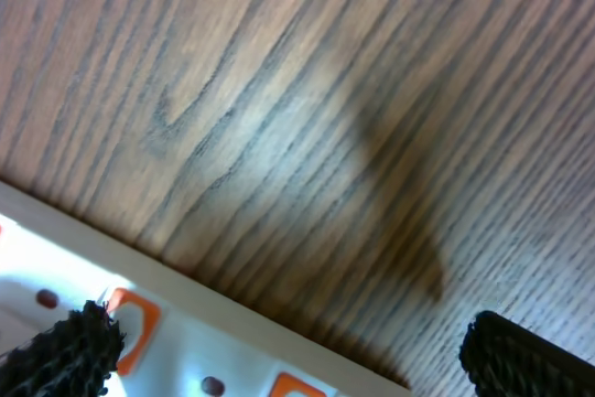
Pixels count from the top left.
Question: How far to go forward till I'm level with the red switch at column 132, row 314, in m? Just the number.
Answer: 0.008

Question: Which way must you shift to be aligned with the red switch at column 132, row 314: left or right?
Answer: left

